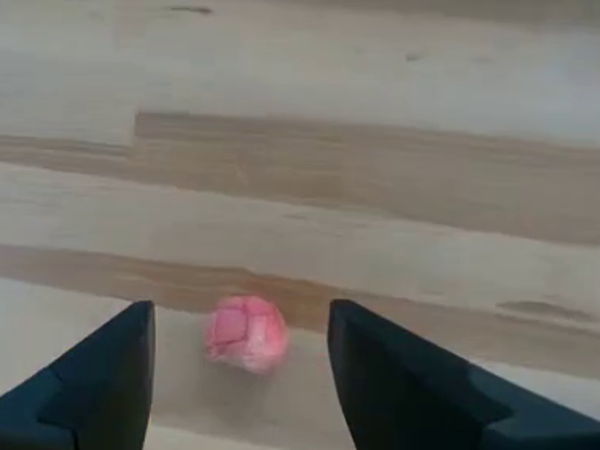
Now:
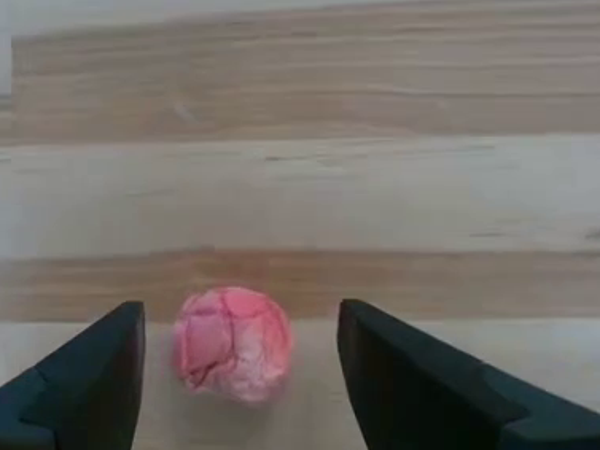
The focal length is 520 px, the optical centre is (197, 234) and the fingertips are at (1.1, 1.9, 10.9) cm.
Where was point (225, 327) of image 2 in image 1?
[242, 319]
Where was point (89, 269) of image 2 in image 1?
[160, 269]
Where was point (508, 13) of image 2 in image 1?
[474, 147]
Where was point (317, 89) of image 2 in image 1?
[335, 177]
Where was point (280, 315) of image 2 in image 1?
[280, 320]
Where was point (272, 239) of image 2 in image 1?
[286, 269]
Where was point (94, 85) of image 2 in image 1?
[185, 150]
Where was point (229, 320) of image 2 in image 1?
[246, 315]
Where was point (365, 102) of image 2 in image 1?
[366, 190]
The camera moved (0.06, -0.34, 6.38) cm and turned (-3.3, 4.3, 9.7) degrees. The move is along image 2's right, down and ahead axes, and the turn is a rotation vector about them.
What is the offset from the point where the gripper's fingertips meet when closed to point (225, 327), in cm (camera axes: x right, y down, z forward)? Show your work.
Same point in image 1: (242, 319)
Lens distortion: small
Without the rotation = (242, 319) rotated by (3.3, -4.3, -9.7) degrees = (214, 283)
Parallax in y = 283 - 327 = -44 px
Pixels from centre = 283 - 234 = 49 px
Depth = (focal length * move down - pixels from centre * move ahead) / parallax = (520 * (-0.34) - 49 * 6.38) / (-44) = (-176.8 - 312.62) / (-44) = -489.42 / (-44) = 11.1 cm
Right of the camera = (x - centre x) * depth / focal length = (225 - 197) * 11.1 / 520 = 0.6 cm
Down from the camera = (y - centre y) * depth / focal length = (327 - 234) * 11.1 / 520 = 2.0 cm
Offset = (right, down, depth) - fingertips = (0.6, 2.0, 11.1) - (1.1, 1.9, 10.9) = (-0.5, 0.1, 0.2) cm
Is that point where the fingertips would close? yes
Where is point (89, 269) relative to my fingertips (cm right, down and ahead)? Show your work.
Same point in image 1: (160, 269)
Lens distortion: small
Without the rotation = (160, 269) rotated by (3.3, -4.3, -9.7) degrees = (125, 248)
Parallax in x = 125 - 89 = 36 px
Pixels from centre = 125 - 197 = -72 px
Depth = (focal length * move right - pixels from centre * move ahead) / parallax = (520 * 0.06 - (-72) * 6.38) / 36 = (31.2 - (-459.36)) / 36 = 490.56 / 36 = 13.6 cm
Right of the camera = (x - centre x) * depth / focal length = (89 - 197) * 13.6 / 520 = -2.8 cm
Down from the camera = (y - centre y) * depth / focal length = (269 - 234) * 13.6 / 520 = 0.9 cm
Offset = (right, down, depth) - fingertips = (-2.8, 0.9, 13.6) - (1.1, 1.9, 10.9) = (-3.9, -1.0, 2.7) cm
Is that point where the fingertips would close? no
